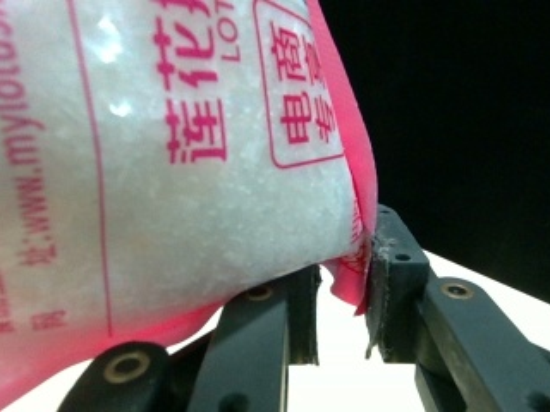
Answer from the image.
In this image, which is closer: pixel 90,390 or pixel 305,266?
pixel 90,390
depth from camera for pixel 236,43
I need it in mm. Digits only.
61
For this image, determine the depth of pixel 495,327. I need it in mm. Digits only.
60
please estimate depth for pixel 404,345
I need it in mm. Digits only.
80
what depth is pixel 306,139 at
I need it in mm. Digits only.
72
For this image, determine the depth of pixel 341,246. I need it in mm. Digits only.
80
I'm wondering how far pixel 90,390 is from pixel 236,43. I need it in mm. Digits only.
57
